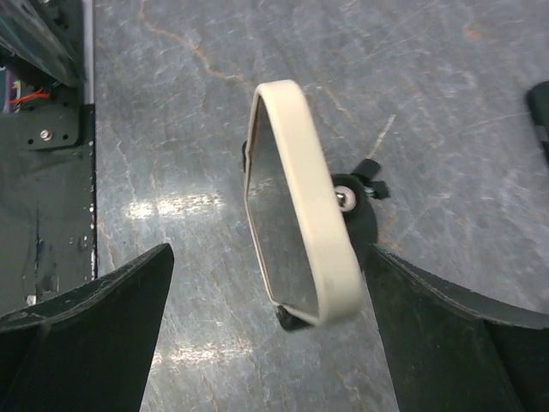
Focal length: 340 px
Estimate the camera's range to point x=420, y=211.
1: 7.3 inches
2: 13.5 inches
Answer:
2
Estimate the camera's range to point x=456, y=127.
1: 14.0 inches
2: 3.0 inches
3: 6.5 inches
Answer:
1
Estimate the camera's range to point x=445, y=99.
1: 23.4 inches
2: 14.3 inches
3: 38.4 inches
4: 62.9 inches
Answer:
2
